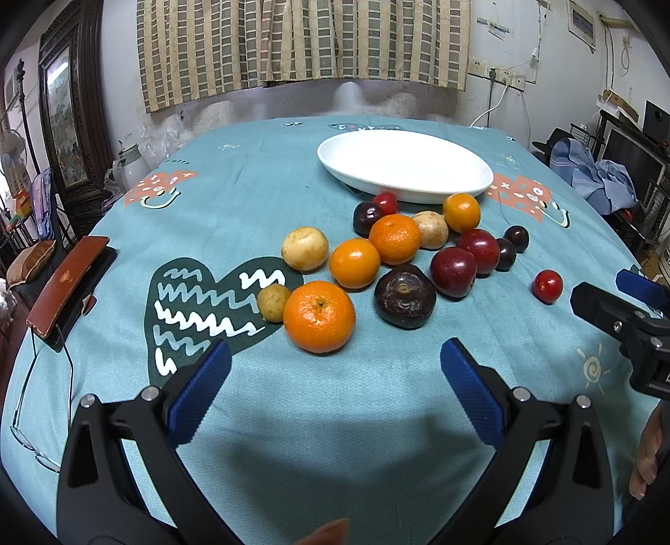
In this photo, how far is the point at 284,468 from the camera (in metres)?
0.106

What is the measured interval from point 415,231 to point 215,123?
1.212 metres

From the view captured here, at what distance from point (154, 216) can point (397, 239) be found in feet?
1.006

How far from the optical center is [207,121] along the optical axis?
988mm

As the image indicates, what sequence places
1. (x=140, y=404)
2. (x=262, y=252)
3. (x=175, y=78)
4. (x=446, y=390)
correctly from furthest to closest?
(x=175, y=78) > (x=262, y=252) > (x=446, y=390) > (x=140, y=404)

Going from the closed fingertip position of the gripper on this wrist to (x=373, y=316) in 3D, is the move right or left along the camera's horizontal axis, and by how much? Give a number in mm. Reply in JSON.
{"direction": "right", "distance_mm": 28}

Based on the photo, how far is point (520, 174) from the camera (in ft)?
1.185

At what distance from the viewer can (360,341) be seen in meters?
0.166

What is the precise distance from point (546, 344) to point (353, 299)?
0.167 m

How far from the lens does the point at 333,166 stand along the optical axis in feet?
0.949

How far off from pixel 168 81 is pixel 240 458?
51.70 inches

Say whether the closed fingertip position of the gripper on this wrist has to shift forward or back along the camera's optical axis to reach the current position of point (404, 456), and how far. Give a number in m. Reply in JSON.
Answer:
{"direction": "back", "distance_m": 0.021}

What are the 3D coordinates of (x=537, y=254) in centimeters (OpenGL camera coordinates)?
(22.7, 1.3, -22.3)

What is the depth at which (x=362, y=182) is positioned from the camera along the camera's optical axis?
273 millimetres

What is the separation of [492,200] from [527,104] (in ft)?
3.923

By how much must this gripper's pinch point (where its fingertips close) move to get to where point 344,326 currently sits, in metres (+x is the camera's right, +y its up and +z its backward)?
(0.006, -0.001, -0.018)

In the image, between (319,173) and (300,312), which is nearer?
(300,312)

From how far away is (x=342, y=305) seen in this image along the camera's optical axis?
0.501ft

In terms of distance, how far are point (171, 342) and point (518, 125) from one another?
1527 millimetres

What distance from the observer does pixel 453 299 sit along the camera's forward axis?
18.8cm

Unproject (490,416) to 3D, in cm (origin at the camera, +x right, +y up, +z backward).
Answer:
(4.9, -4.7, -6.0)

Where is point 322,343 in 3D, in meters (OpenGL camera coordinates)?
(-0.007, -0.045, -0.146)

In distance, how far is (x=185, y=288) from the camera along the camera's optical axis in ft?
0.643

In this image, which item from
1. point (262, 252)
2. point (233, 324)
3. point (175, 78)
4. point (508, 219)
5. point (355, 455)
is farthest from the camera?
point (175, 78)

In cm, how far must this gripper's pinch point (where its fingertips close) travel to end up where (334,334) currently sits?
1.6

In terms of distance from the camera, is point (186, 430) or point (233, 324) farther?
point (233, 324)

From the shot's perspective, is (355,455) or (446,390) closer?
(355,455)
